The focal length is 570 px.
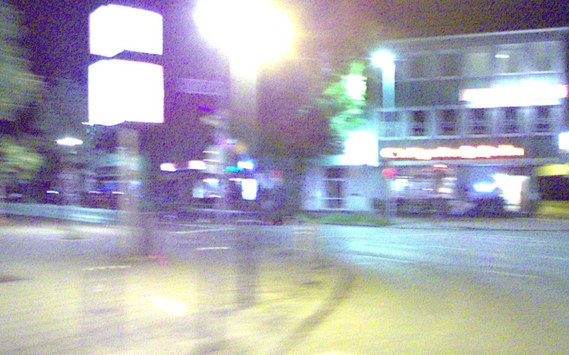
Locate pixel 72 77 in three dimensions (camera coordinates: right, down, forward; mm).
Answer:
(-6620, -3040, 17281)

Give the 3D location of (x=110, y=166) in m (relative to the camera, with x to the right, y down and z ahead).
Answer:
(-19.22, -1.22, 61.64)

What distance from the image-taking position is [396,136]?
3582 cm

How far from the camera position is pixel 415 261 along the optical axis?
13895 millimetres

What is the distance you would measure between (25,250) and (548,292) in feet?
34.9

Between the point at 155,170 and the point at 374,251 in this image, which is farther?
the point at 155,170

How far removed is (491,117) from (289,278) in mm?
33599

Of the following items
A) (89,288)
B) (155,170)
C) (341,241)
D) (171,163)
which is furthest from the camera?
(171,163)

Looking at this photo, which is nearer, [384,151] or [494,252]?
[494,252]

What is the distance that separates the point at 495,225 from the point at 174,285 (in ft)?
73.1

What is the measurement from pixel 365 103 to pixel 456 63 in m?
5.37

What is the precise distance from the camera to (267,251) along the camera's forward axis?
1434cm

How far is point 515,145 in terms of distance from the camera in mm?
34945

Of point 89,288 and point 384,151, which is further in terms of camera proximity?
point 384,151

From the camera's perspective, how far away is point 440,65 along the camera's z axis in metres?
35.7

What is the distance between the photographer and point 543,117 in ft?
115

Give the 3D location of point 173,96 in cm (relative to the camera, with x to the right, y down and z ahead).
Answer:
(-875, -617, 4476)

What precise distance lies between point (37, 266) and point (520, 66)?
3188 cm

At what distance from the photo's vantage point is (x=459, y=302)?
864 centimetres

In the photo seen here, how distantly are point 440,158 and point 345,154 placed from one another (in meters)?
5.64

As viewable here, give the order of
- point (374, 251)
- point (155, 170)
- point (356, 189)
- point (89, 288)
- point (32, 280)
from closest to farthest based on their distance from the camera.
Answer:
point (89, 288), point (32, 280), point (374, 251), point (356, 189), point (155, 170)

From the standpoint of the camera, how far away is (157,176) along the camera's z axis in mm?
53404

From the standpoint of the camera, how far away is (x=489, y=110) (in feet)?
131
